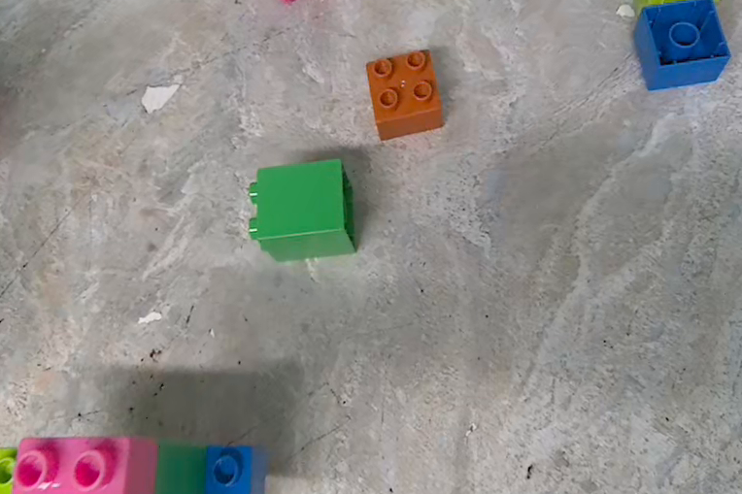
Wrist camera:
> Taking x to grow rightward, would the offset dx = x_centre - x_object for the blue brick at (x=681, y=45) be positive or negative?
Negative
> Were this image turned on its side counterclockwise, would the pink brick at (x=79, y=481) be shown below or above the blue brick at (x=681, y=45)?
Below
